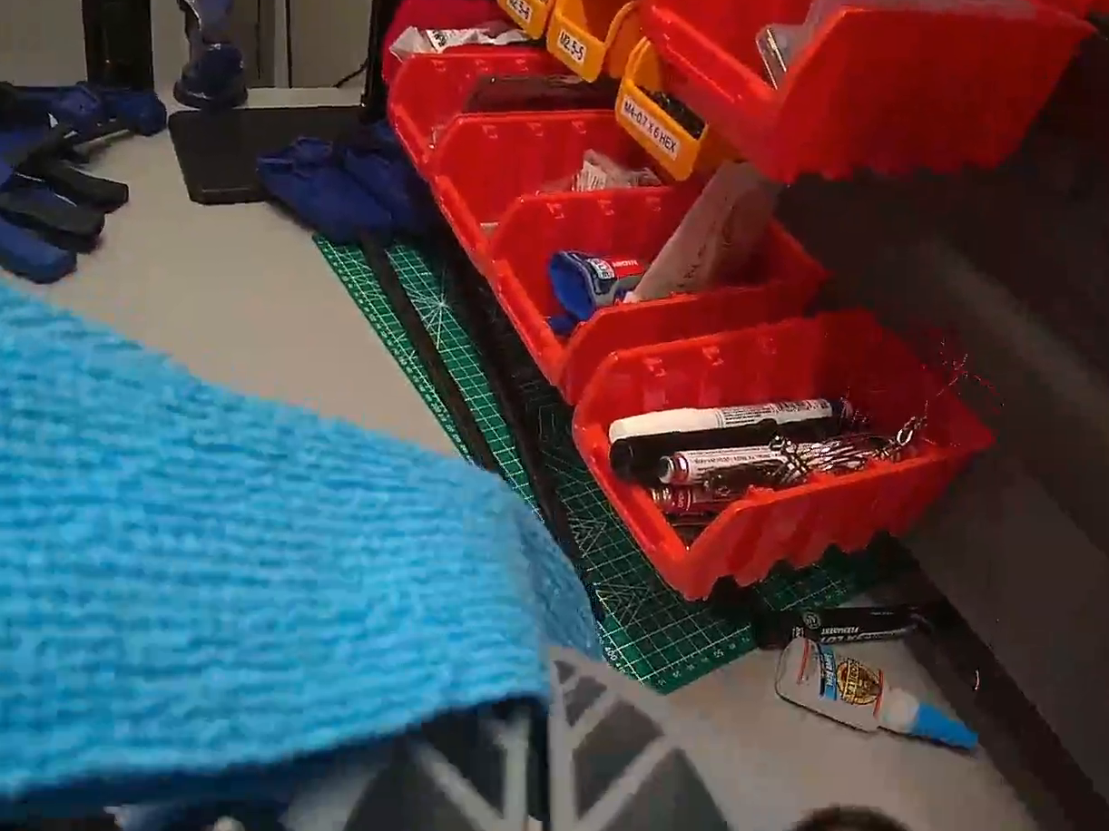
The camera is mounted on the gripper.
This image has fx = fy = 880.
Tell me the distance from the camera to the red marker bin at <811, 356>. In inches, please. Approx. 17.4 in.
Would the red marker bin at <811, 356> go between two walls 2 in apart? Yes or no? No.
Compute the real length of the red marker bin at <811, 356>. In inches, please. Approx. 6.8 in.
